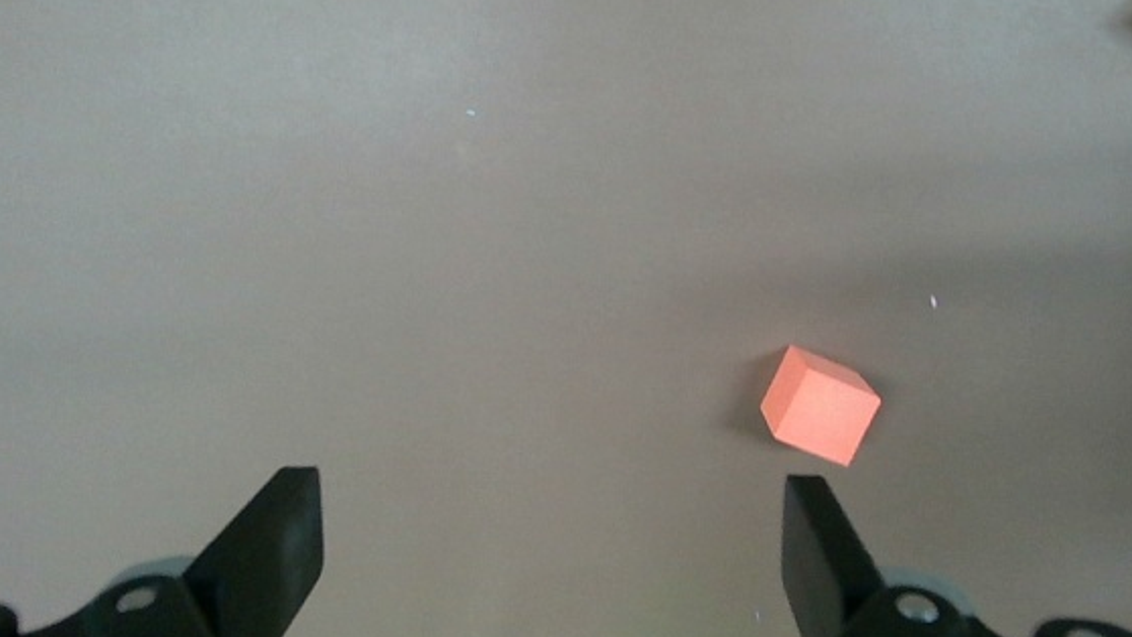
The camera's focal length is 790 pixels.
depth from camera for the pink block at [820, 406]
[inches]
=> 23.2 inches.
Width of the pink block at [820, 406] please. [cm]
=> 7.5 centimetres.
